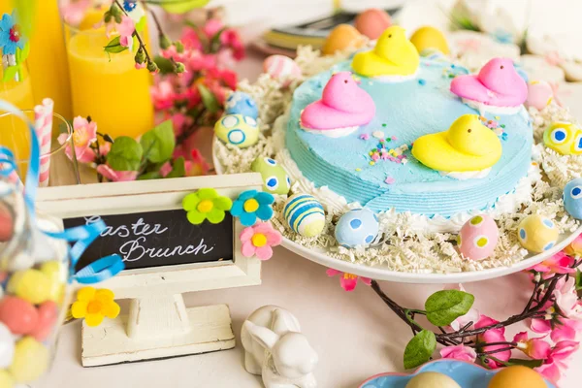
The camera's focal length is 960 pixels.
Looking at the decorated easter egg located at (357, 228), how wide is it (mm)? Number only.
30
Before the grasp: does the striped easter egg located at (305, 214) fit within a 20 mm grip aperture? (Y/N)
N
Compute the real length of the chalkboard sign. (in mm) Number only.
123
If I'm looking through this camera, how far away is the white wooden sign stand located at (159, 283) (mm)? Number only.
718
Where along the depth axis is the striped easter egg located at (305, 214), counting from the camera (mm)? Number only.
757
